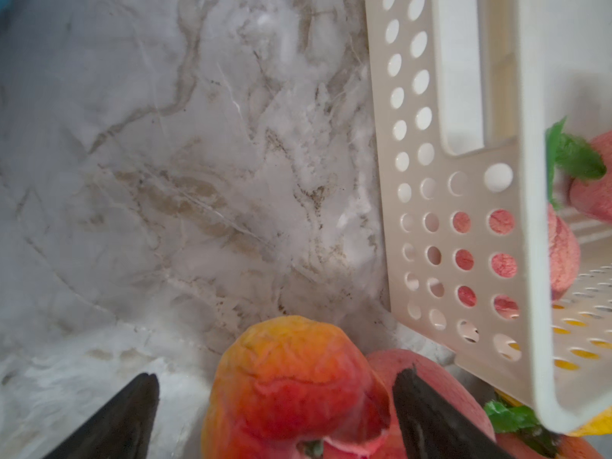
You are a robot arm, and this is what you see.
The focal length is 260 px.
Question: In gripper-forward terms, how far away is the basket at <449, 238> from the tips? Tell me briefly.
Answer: 0.04 metres forward.

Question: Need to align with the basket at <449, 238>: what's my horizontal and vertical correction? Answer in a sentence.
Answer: Shift it 0.07 metres right and 0.04 metres up.

